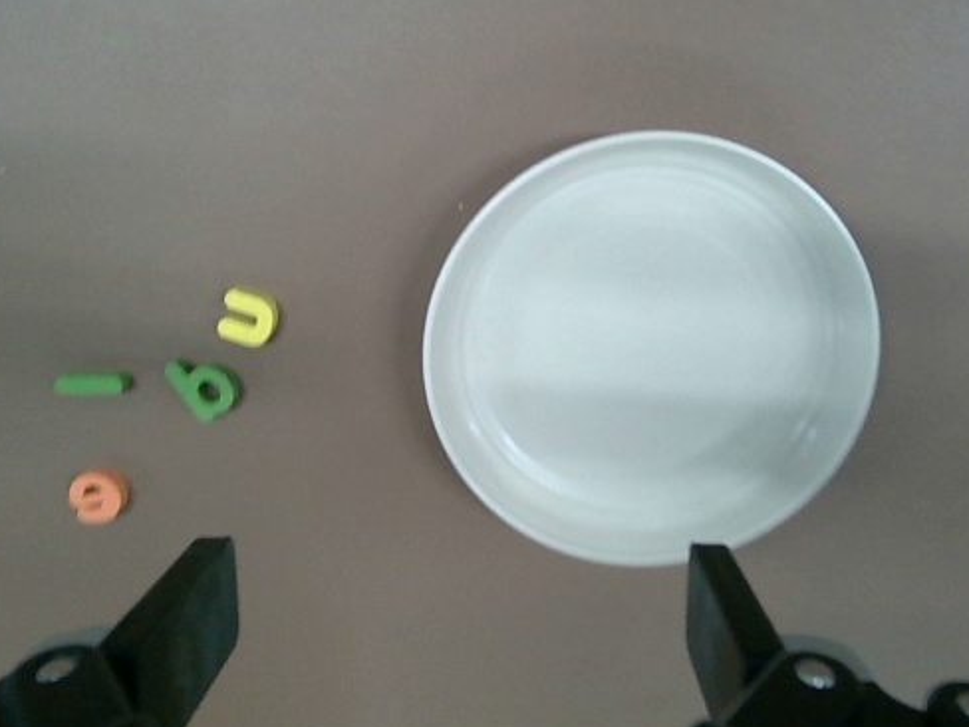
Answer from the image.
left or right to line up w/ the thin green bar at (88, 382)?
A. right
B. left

B

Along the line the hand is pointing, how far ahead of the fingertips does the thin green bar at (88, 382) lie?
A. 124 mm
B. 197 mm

B

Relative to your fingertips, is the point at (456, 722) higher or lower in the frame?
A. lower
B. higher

A

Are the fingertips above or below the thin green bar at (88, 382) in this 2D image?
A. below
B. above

A

